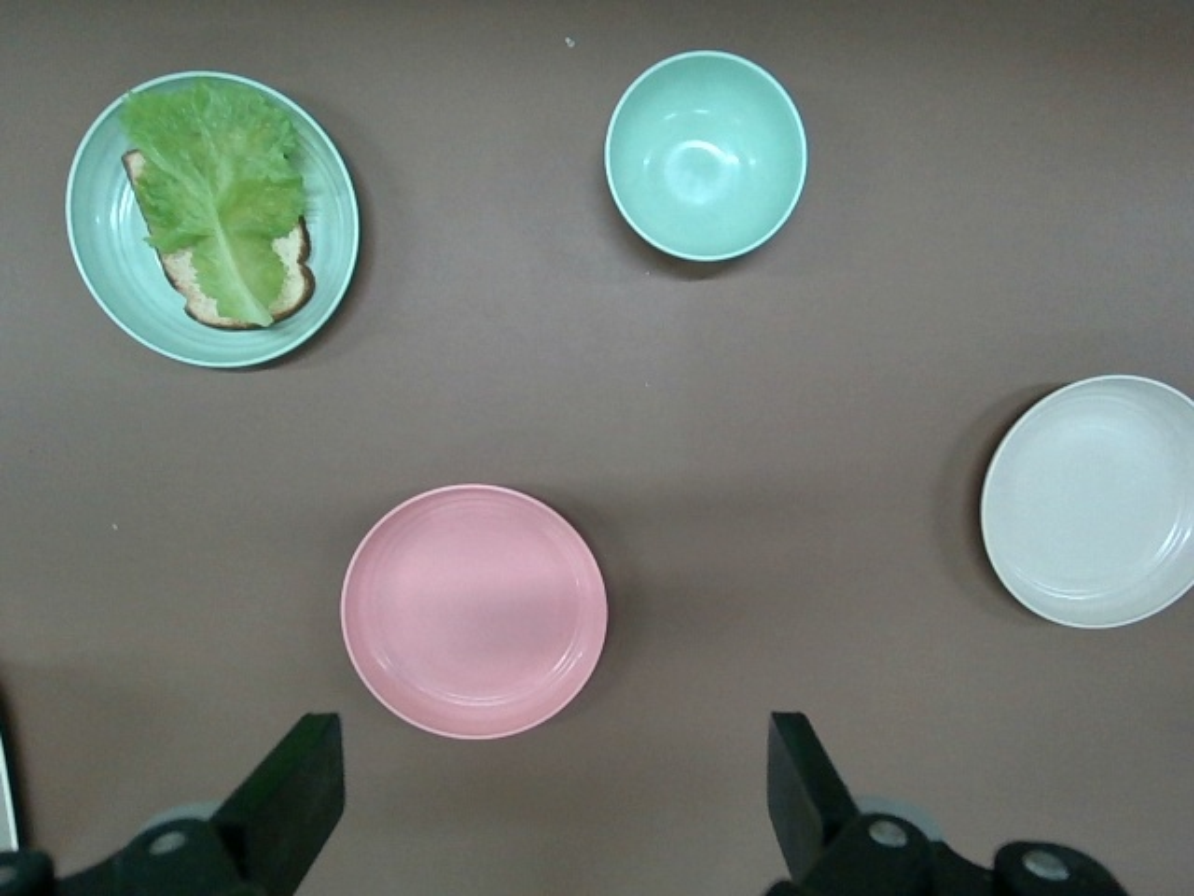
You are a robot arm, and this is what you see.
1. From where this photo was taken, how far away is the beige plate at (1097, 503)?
Maybe 56.4 centimeters.
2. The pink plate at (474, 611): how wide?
roughly 19.9 centimeters
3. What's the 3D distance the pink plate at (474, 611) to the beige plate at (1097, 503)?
Roughly 49.6 centimeters in a straight line.
